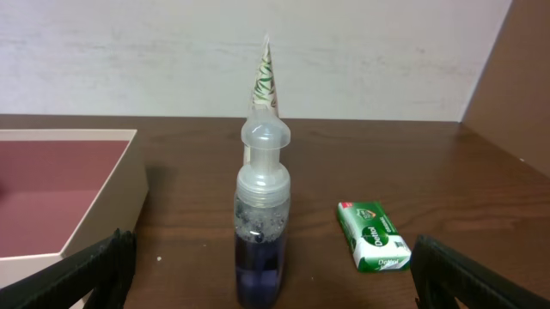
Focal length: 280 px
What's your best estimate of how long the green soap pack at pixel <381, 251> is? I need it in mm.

Roughly 83 mm

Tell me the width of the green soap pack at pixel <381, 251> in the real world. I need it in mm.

Roughly 55 mm

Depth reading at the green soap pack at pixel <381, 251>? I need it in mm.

Roughly 280 mm

